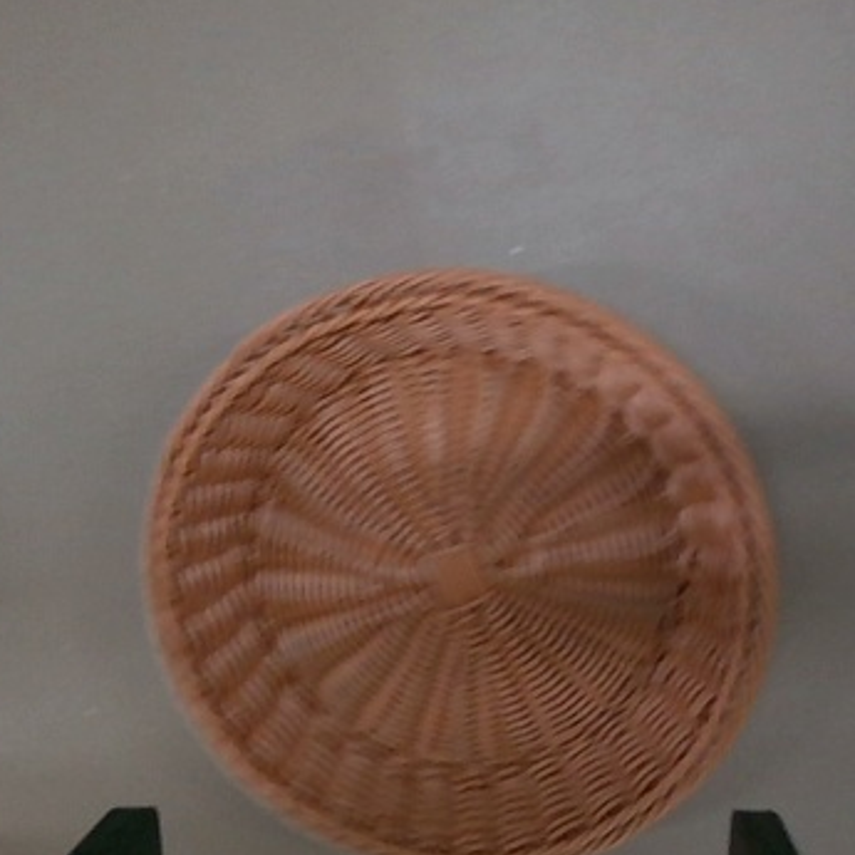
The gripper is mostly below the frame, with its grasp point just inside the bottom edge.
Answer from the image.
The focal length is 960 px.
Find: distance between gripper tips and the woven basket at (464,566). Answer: 32 centimeters
